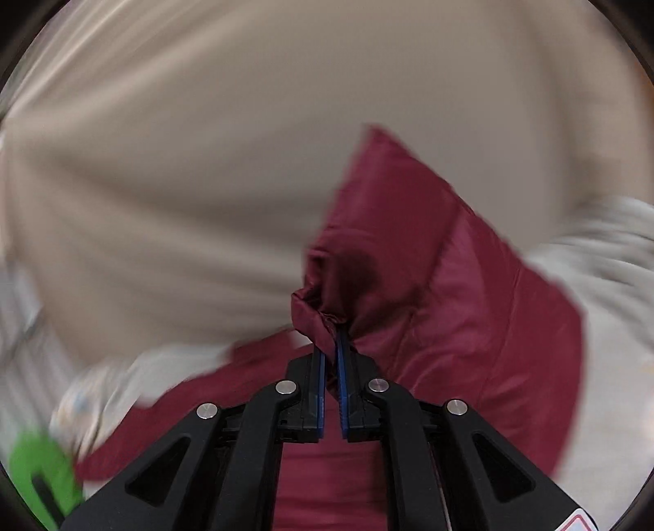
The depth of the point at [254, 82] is 22.7 cm.
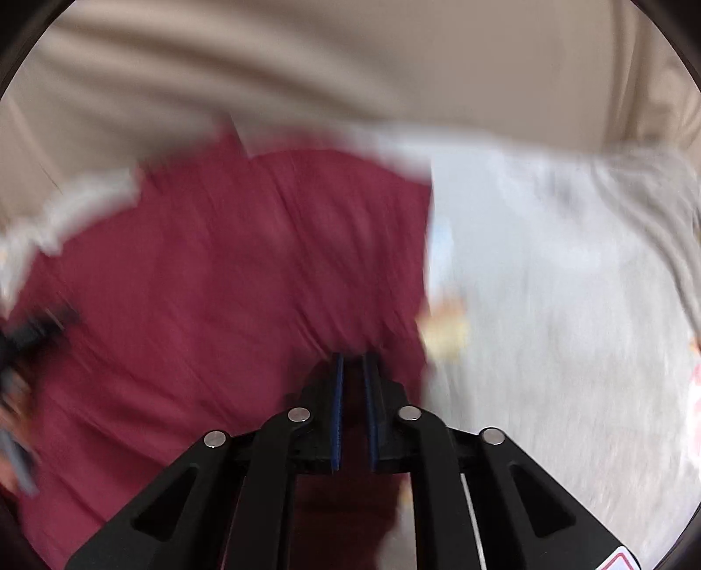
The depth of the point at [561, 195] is 19.7 cm.
